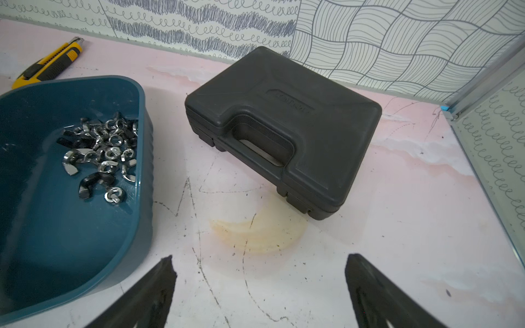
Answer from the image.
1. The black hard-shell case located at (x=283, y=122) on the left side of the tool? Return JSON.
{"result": false}
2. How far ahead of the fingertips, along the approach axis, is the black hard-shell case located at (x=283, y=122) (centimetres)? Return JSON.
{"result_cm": 16.6}
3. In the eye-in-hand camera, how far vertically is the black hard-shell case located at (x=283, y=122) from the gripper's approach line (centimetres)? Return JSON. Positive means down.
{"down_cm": -2.4}
